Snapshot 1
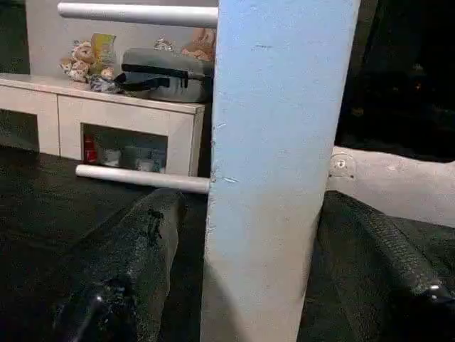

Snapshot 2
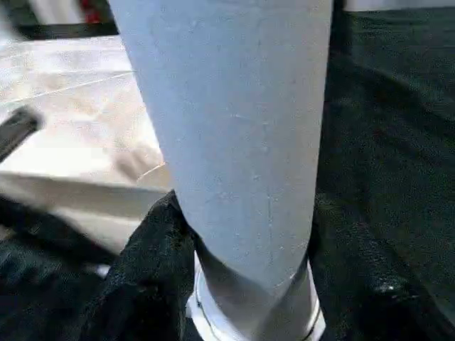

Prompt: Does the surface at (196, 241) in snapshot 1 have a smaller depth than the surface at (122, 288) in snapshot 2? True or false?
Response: false

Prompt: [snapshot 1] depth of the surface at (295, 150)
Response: 9.2 cm

